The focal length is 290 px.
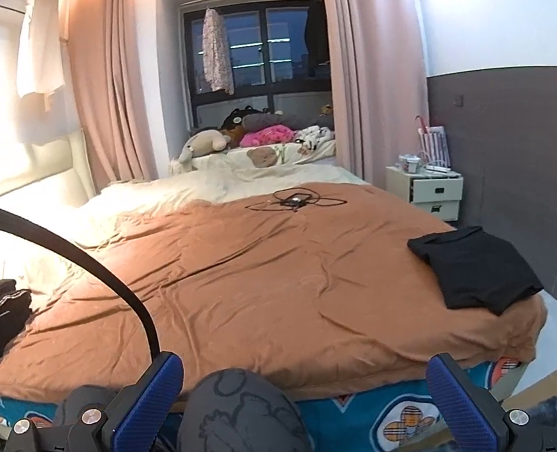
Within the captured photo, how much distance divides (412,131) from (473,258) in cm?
160.0

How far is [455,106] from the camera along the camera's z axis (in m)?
1.569

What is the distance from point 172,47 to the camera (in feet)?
6.298

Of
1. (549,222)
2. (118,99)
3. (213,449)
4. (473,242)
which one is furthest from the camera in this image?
(118,99)

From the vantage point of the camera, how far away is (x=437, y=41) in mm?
1554

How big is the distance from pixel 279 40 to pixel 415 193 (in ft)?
6.139

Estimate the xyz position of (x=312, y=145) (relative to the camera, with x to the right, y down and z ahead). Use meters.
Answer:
(0.228, -0.559, 2.003)

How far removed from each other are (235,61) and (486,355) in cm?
276.1

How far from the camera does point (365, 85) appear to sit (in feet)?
5.564

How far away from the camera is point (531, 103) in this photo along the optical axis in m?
0.968

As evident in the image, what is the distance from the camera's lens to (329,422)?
15.88 inches

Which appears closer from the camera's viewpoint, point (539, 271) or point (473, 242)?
point (473, 242)

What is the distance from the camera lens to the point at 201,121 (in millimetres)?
2578

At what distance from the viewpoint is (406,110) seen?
1790 mm

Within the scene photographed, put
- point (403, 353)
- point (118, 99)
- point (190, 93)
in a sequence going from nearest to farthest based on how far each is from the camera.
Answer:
1. point (403, 353)
2. point (118, 99)
3. point (190, 93)

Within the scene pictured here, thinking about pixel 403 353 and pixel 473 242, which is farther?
pixel 473 242

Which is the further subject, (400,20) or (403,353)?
(400,20)

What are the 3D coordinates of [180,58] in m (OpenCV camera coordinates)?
(-0.868, -1.473, 2.201)

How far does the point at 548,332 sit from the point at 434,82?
68.42 inches

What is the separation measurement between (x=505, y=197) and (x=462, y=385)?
1.713 m

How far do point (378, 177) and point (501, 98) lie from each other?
3.300ft

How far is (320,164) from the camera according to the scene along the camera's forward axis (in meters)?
2.020

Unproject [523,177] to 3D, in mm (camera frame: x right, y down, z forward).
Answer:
(1231, -299, 1129)
